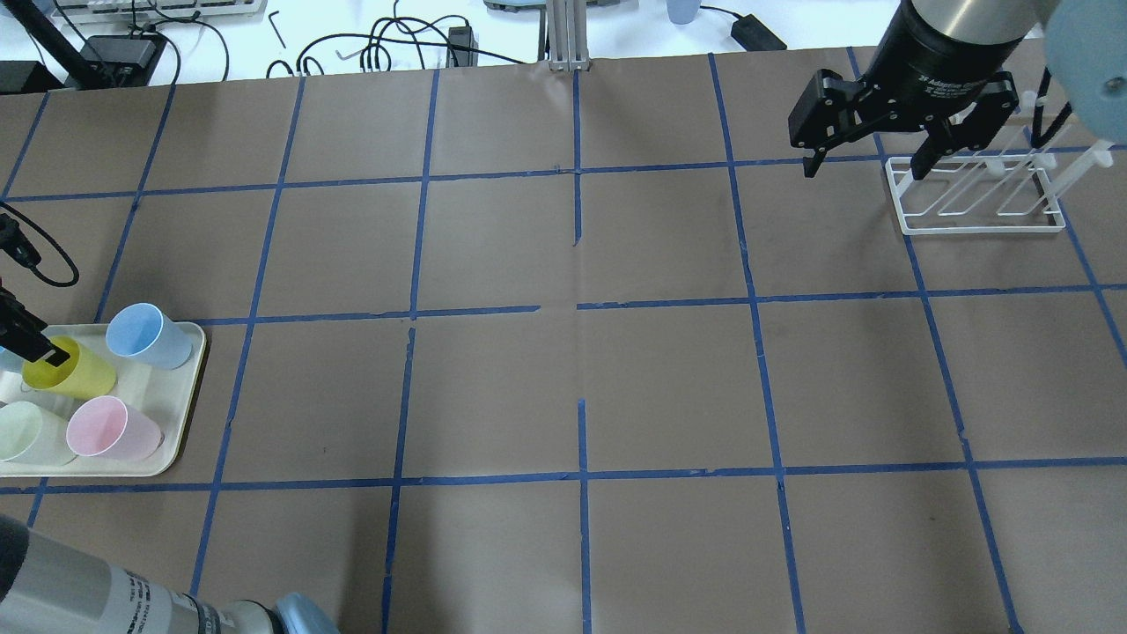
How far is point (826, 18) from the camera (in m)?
1.198
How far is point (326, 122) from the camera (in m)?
1.053
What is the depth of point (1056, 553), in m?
0.721
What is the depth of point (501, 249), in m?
0.936
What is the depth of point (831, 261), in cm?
89.3
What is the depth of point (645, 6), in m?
1.232
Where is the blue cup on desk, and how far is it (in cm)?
(680, 11), 118.2 cm
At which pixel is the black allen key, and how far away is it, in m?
(274, 13), 1.288 m
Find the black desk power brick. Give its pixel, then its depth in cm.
(747, 30), 116.6 cm
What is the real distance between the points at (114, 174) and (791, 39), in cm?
123.4
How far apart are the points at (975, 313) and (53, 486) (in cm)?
126.2
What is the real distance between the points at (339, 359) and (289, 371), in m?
0.072
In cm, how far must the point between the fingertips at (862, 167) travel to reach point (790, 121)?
9.7
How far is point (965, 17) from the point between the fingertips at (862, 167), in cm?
19.2
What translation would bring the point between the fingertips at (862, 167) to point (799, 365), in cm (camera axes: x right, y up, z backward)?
5.6, -19.7, -29.4
